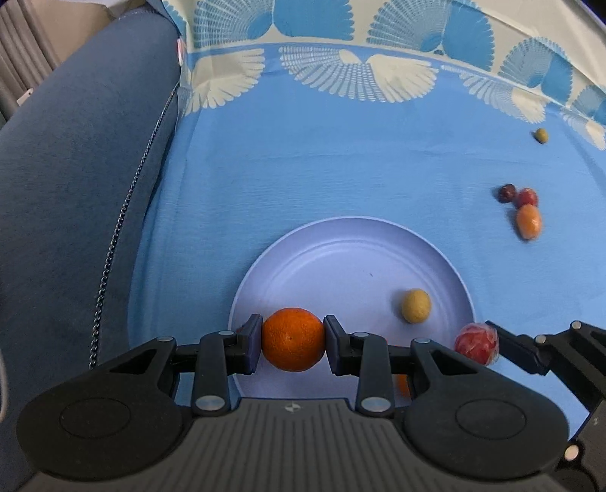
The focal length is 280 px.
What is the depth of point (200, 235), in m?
0.263
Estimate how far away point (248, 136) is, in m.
0.329
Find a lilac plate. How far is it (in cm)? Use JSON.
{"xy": [352, 268], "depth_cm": 23.8}
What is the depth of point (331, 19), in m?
0.344
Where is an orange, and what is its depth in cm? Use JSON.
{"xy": [293, 342], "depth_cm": 12.6}
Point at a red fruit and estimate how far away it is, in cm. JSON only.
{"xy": [476, 342], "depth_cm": 13.6}
